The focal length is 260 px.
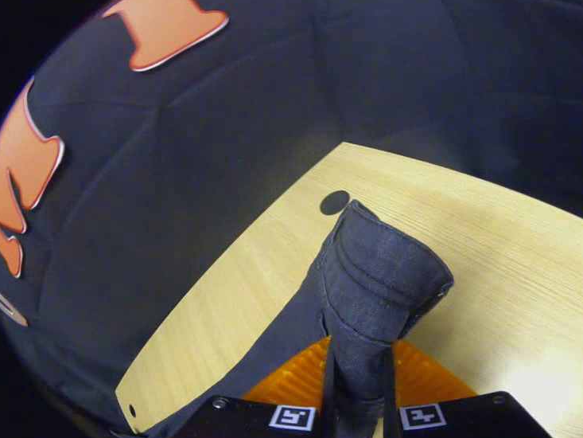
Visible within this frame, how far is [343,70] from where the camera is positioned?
1.413 ft

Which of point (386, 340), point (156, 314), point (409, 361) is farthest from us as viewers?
point (156, 314)

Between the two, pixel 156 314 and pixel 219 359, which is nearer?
pixel 219 359

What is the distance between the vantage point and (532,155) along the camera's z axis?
44.8 cm

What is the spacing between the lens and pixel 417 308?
0.119m

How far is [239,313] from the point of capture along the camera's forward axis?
1.131 feet

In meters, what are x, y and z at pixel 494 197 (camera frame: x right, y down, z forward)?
(0.246, -0.035, 0.241)

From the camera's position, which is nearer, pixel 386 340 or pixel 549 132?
pixel 386 340

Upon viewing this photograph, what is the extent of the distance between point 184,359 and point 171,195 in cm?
30.5

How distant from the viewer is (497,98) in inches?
15.43

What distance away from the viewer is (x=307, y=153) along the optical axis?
0.505 metres

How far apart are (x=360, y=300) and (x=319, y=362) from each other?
0.047 metres

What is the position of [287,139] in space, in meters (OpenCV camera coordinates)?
(-0.013, -0.168, 0.463)

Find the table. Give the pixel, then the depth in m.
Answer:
[544, 274], 0.146 m

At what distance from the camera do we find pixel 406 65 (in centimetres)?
42.0

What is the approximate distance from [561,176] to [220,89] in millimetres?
897

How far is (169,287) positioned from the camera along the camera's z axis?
46.4cm

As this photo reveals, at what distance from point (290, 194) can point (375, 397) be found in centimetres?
43.0
